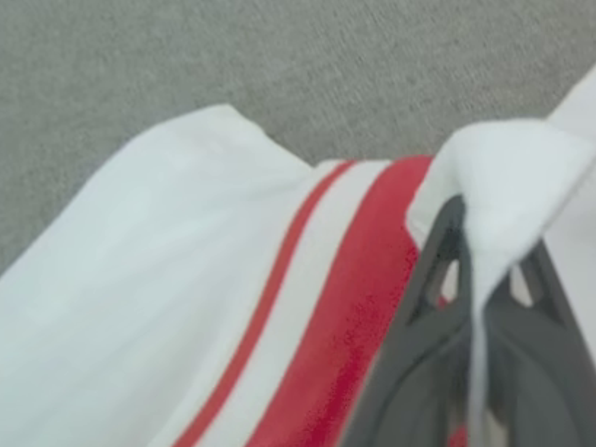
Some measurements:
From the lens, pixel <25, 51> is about 27 cm away.
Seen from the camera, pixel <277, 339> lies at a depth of 16 cm.
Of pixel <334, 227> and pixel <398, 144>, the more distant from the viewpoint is pixel <398, 144>.
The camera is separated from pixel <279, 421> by 15 cm.
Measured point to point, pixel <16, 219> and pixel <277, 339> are 10 cm apart.
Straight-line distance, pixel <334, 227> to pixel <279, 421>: 4 cm.
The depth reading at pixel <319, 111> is 21 cm.
